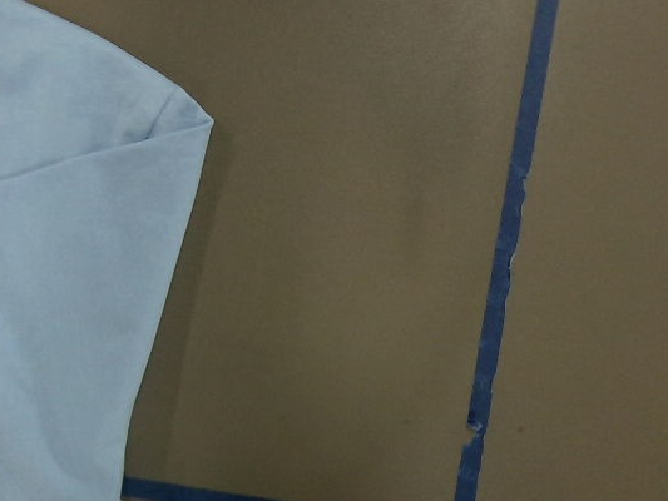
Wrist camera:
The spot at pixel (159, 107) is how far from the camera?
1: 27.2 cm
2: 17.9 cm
1: 27.2 cm

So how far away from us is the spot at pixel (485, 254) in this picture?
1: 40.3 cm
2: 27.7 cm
2: 27.7 cm

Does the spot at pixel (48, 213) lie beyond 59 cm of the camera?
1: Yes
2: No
2: No

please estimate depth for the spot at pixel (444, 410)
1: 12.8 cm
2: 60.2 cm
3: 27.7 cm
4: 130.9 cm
3: 27.7 cm

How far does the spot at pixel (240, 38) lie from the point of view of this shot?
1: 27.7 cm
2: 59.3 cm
1: 27.7 cm

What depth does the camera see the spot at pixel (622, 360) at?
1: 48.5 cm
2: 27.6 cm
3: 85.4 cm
2: 27.6 cm

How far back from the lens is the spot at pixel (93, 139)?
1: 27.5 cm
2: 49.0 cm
1: 27.5 cm

